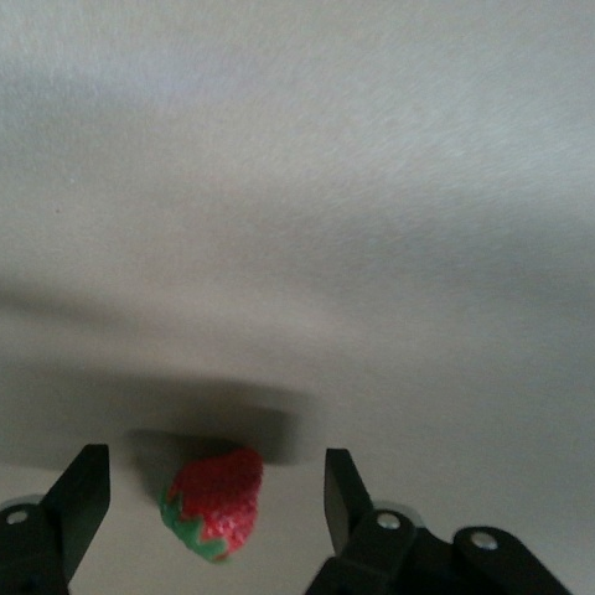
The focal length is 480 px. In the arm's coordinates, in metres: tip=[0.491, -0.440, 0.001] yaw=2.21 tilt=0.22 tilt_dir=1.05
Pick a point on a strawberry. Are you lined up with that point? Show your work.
Strawberry: at (208, 507)
Where the gripper would land: (216, 484)
Gap right in the image ≈ -0.002 m
Gap up in the image ≈ 0.005 m, after correcting for the viewing angle (in raw pixels, the point is below the landing spot)
Image right, in the arm's axes = (cos(yaw), sin(yaw)) = (cos(2.21), sin(2.21)) = (-0.597, 0.803)
Image up, in the arm's axes = (-sin(yaw), cos(yaw)) = (-0.803, -0.597)
Move = gap right · image right + gap up · image up = -0.002 · (-0.597, 0.803) + 0.005 · (-0.803, -0.597) = (-0.003, -0.005) m
New position = tip + move = (0.491, -0.440) + (-0.003, -0.005) = (0.488, -0.445) m
Length of the move = √((-0.003)² + (-0.005)²) = 0.006 m
Lined up (within 0.02 m)? 0.006 < 0.02, so yes
